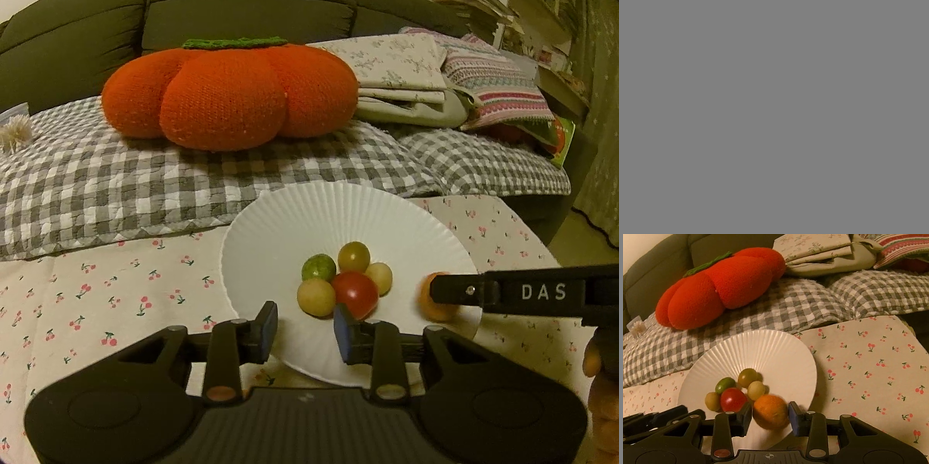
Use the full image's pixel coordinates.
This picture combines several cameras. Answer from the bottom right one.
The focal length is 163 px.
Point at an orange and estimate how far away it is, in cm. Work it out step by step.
Position in the image: (771, 411)
Edge pixels: (769, 394), (771, 430)
Size in pixels = sqrt((771 - 769)^2 + (430 - 394)^2) = 36 px
Actual size: about 3.0 cm
Distance from the camera = focal length * actual size / size in pixels = 163 * 3.0 / 36 = 13.6 cm
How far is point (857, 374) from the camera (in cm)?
21.1
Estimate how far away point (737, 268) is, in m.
0.267
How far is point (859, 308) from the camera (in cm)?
27.3
